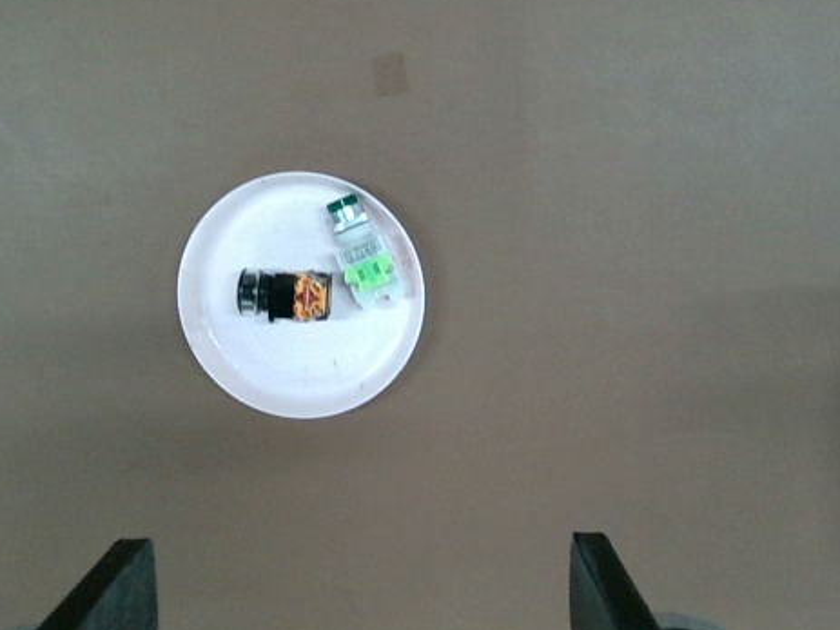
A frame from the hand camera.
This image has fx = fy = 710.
<question>Forward gap along the tool axis between gripper tips and the plate located at 291,369, in inches? Just the number.</question>
<answer>14.9</answer>
<question>Determine the left-right offset of the plate located at 291,369 from the fingertips. Report lengths in inches. Just the number. Use signs: + is right.</question>
<answer>-3.3</answer>
